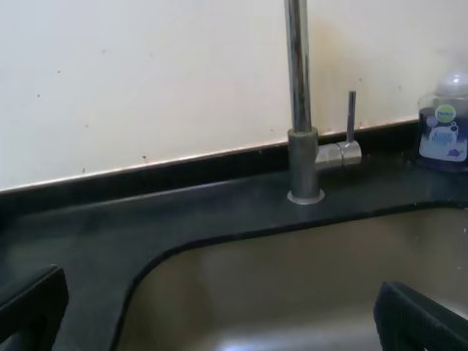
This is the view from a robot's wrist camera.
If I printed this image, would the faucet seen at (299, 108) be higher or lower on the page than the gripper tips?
higher
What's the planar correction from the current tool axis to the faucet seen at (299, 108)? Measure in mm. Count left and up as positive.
[-91, -34]
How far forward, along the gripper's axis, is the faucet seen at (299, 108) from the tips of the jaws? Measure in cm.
31.9
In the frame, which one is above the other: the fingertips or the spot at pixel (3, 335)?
the fingertips
